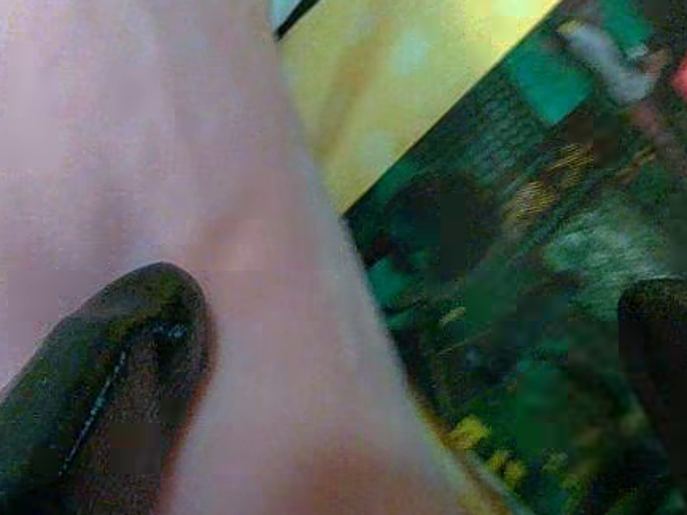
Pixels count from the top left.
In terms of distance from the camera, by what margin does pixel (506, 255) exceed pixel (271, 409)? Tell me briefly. Pixel (506, 255) is more remote from the camera than pixel (271, 409) by 4.4 centimetres.
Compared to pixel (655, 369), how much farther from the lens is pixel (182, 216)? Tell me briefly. Taking pixel (655, 369) as the reference, pixel (182, 216) is farther away by 2.0 centimetres.
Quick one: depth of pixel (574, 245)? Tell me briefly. The range from the camera to pixel (574, 245) is 14.6 centimetres.
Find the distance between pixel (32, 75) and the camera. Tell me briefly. Pixel (32, 75) is at a depth of 10.6 centimetres.
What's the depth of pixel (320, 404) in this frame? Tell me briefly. The camera is separated from pixel (320, 404) by 11.7 centimetres.
